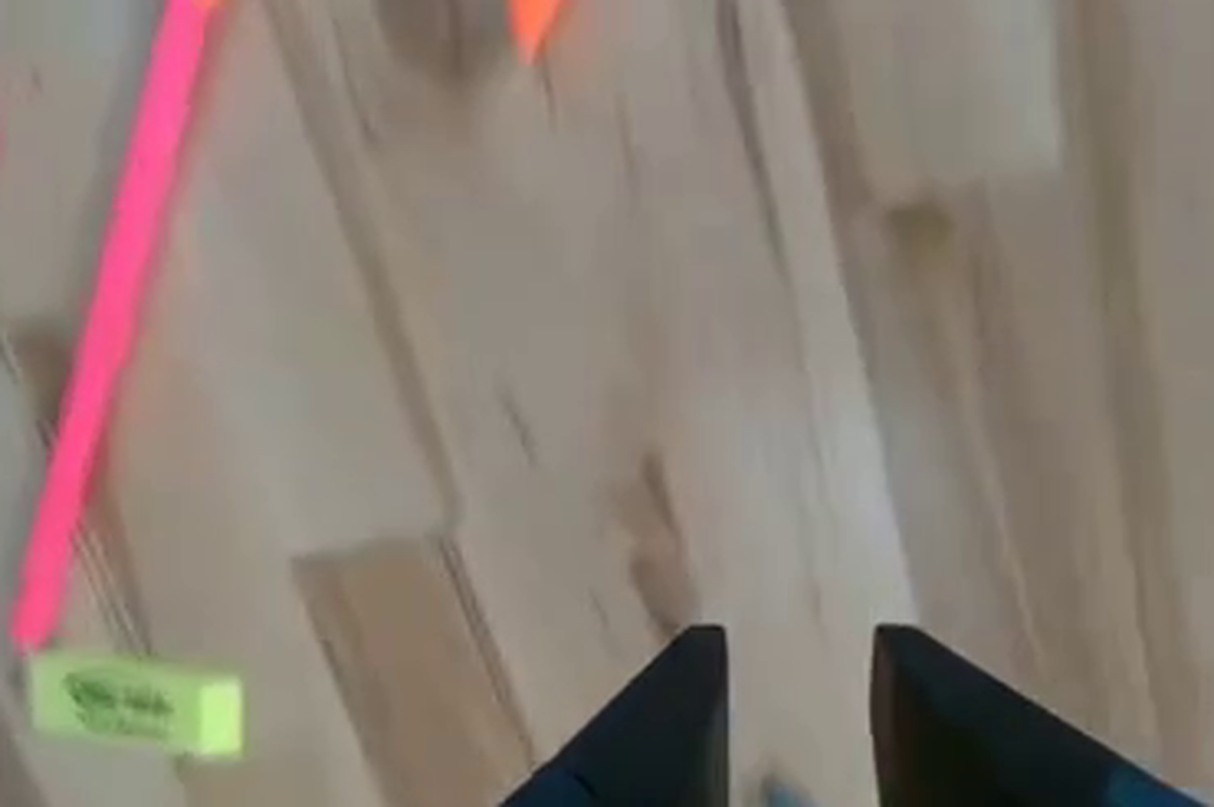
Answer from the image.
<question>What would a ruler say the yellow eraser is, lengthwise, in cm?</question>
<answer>5.2</answer>
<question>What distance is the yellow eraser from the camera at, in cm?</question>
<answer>24.8</answer>
